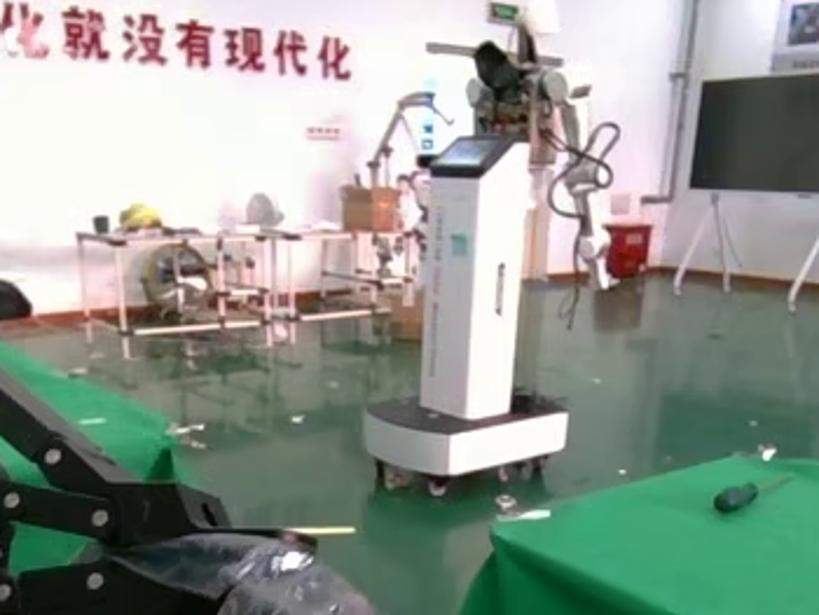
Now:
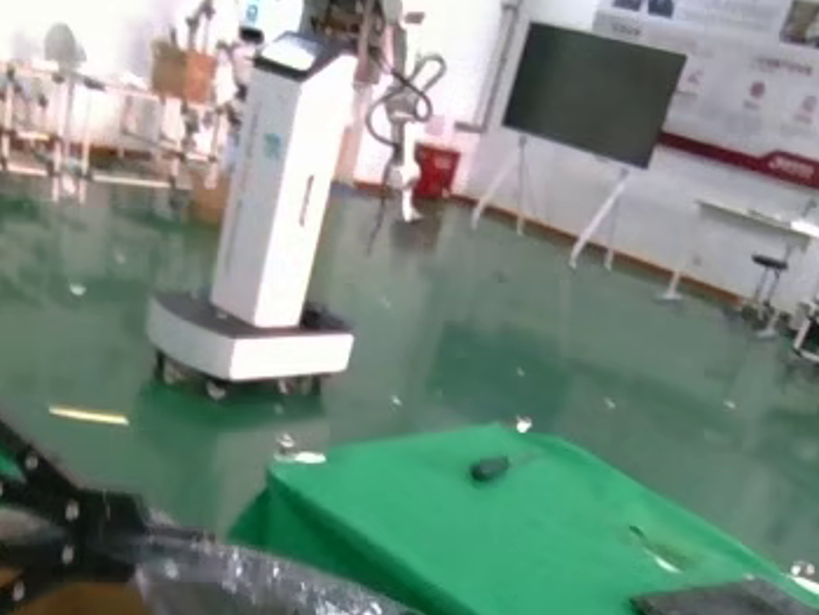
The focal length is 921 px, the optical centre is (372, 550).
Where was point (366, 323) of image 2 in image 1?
[579, 401]
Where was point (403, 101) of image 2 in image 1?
[582, 173]
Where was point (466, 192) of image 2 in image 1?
[664, 262]
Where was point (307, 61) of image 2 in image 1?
[481, 157]
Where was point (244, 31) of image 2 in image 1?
[421, 159]
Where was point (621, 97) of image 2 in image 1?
[814, 129]
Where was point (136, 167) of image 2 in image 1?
[339, 302]
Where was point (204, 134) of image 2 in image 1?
[397, 260]
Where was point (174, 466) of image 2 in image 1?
[405, 567]
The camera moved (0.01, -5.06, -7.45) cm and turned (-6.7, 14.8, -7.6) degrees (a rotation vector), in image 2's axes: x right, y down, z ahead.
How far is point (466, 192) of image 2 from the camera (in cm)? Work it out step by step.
Same point in image 1: (664, 262)
Lens distortion: small
With the camera's turn undone = (664, 262) rotated by (6.7, -14.8, 7.6) degrees = (466, 183)
Shift in y = 183 - 192 = -9 px, too small to triangulate
Depth by eye: about 747.1 cm
